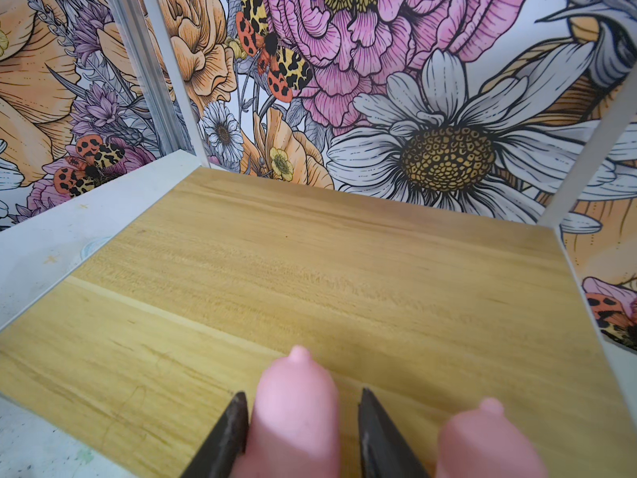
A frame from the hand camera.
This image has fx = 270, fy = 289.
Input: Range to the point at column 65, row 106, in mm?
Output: Somewhere near 503 millimetres.
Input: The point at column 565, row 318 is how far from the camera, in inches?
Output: Maybe 5.6 inches.
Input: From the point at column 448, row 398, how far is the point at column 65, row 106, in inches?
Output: roughly 29.0 inches
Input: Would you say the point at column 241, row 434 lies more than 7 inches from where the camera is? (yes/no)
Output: no
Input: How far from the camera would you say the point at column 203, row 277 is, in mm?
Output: It's roughly 159 millimetres from the lens.
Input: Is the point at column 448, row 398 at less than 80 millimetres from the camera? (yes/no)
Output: no
